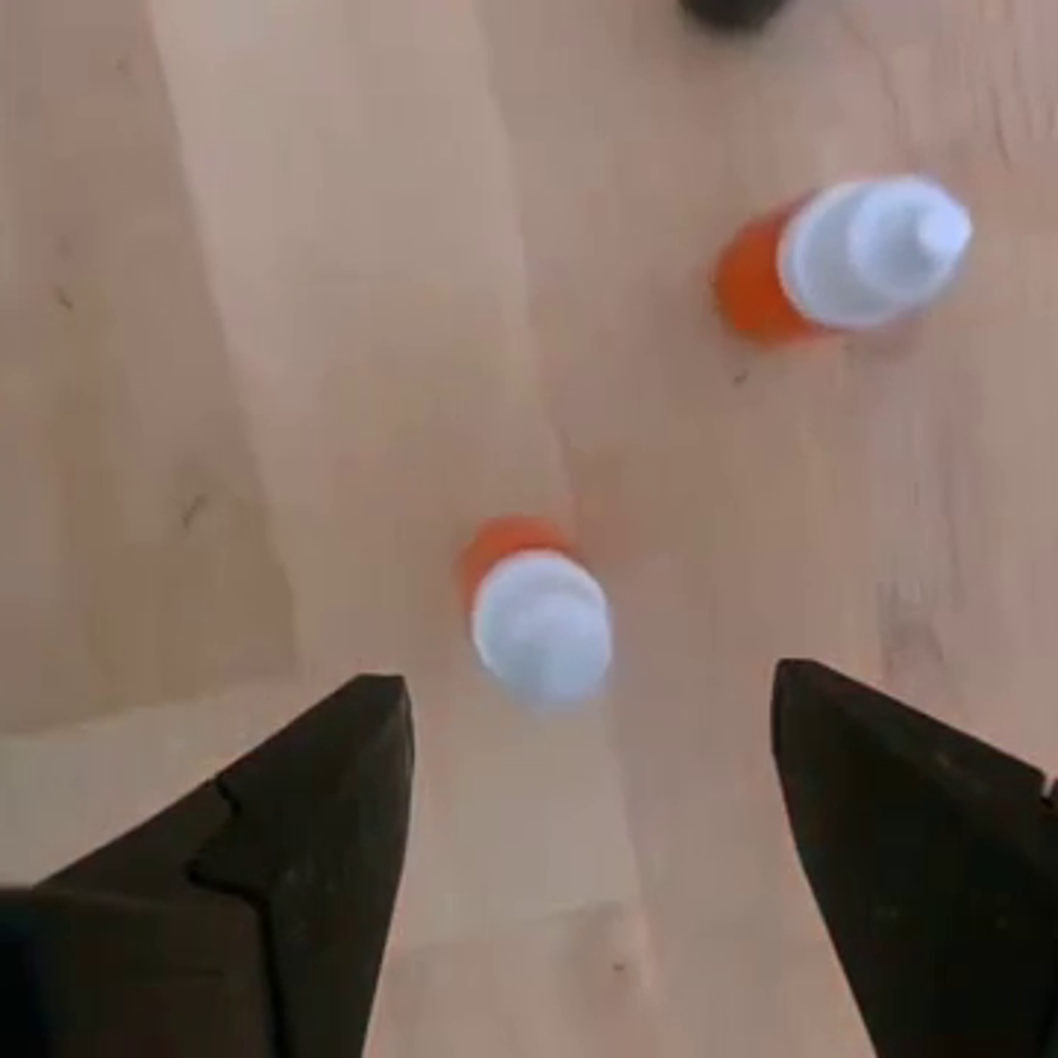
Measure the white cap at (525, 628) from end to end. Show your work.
Physical size ~ 1.6 cm
Edge pixels: (474, 628), (609, 628)
Size in the image = 609 - 474 = 135 px
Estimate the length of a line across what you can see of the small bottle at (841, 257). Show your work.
Physical size ~ 1.7 cm
Edge pixels: (815, 195), (871, 327)
Size in the image = sqrt((871 - 815)**2 + (327 - 195)**2) = 143 px
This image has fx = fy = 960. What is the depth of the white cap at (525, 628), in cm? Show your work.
Distance = focal length * physical size / size in the image = 960 * 1.6 / 135 = 11.4 cm
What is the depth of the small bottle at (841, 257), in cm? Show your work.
Distance = focal length * physical size / size in the image = 960 * 1.7 / 143 = 11.4 cm
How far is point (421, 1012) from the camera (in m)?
0.155
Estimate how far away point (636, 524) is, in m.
0.148
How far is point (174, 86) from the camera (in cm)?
13.5
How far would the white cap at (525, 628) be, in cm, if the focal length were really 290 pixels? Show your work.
Distance = focal length * physical size / size in the image = 290 * 1.6 / 135 = 3.4 cm
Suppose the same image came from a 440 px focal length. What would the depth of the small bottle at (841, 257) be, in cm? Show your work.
Distance = focal length * physical size / size in the image = 440 * 1.7 / 143 = 5.2 cm
